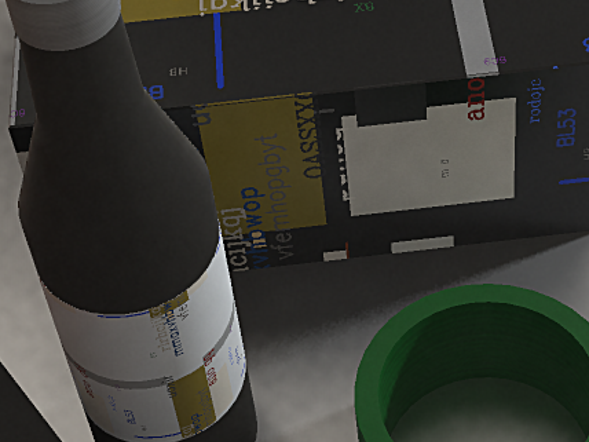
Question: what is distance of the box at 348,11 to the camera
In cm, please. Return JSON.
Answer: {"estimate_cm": 60.2}

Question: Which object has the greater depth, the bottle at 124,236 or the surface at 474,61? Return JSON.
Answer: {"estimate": "surface at 474,61"}

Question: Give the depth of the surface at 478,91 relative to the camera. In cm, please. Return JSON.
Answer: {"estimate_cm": 58.1}

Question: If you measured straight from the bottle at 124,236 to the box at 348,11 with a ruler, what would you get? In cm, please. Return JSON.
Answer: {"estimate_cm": 16.7}

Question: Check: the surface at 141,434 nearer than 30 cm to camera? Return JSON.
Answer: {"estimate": false}

